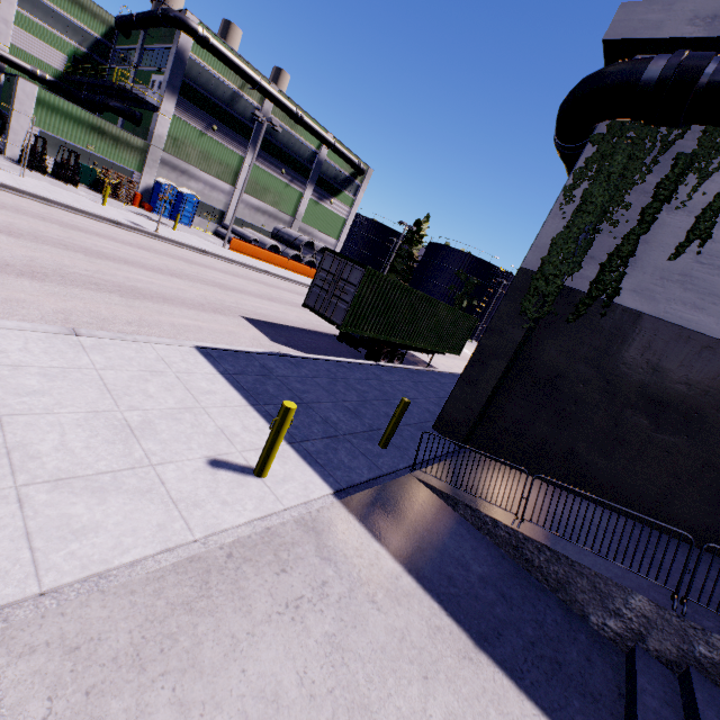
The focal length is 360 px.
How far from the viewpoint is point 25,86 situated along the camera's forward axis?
928 inches

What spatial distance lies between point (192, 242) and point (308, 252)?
16467 millimetres

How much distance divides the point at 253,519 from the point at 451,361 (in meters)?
24.0

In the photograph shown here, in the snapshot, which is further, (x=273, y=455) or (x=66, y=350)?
(x=66, y=350)

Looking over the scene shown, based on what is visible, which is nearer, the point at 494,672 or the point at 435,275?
the point at 494,672

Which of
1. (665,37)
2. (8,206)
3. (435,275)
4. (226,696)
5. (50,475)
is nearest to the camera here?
(226,696)

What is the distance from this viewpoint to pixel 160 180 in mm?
30312

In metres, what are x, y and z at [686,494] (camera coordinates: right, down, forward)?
(6.73, 2.77, 7.41)

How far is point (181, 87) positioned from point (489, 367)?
3504 centimetres

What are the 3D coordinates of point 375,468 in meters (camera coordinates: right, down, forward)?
(0.29, 2.06, 6.82)

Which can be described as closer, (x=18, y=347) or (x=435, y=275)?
(x=18, y=347)

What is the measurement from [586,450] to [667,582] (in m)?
3.23

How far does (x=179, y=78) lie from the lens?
28.9 meters

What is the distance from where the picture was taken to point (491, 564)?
5.70 meters

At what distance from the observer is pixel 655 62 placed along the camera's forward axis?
6.86m

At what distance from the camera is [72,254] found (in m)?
11.7

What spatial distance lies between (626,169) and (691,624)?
8.41m

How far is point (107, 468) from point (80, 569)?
1.33 meters

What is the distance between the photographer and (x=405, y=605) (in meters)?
4.25

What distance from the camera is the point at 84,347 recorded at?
20.9ft

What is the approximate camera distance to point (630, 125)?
7973 mm

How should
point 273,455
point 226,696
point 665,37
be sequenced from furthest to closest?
point 665,37 > point 273,455 > point 226,696

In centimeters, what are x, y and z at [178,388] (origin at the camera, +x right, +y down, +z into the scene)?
(-324, 51, 643)
